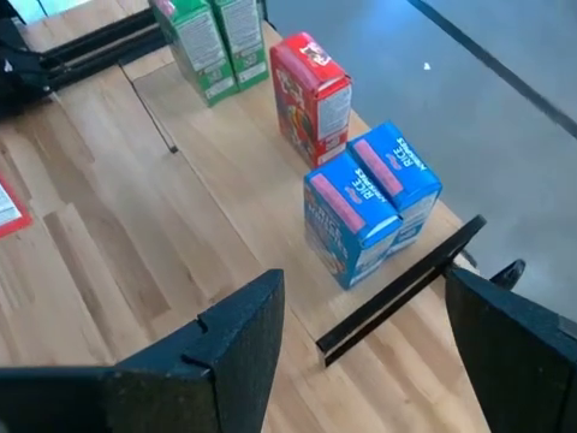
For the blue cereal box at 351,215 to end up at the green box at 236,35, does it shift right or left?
left
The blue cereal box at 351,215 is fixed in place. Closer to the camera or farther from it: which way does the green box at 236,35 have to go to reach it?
closer
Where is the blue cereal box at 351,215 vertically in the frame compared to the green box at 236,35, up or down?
down
